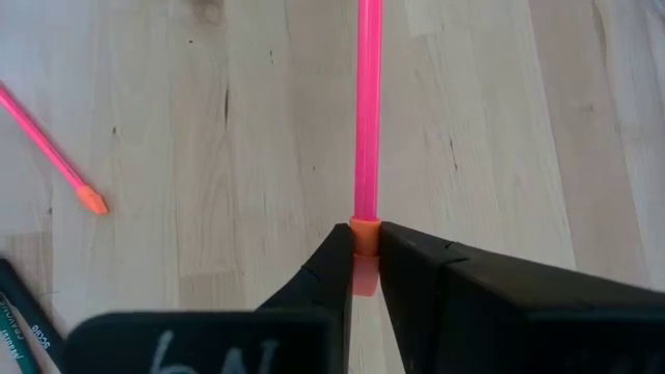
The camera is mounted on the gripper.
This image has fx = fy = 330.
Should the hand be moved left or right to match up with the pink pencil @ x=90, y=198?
left
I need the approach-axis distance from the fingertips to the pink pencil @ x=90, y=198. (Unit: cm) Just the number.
12.6
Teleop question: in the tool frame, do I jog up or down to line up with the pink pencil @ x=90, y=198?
down
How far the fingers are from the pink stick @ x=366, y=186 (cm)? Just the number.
1.9
